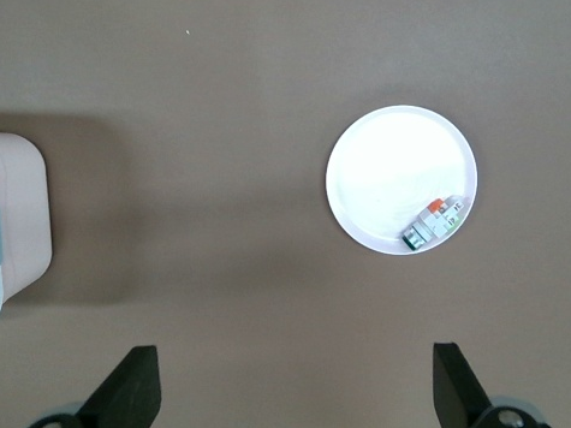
remaining stroke from the fingertips to the white plate at pixel column 400, row 158:
422 millimetres
the white plate at pixel column 400, row 158 L-R distance from jaws:
right by 106 millimetres
